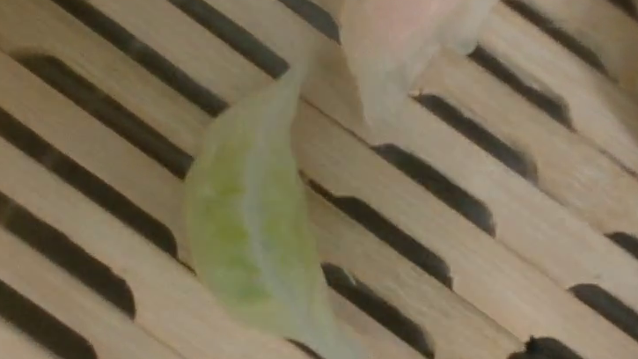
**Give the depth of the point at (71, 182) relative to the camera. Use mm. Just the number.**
157

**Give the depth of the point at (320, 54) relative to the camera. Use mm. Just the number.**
162

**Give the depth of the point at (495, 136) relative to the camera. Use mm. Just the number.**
166

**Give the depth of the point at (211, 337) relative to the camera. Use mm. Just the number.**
154

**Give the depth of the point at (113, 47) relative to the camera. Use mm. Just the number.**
159

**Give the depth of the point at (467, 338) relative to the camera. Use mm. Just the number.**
158

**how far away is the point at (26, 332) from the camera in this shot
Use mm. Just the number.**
153

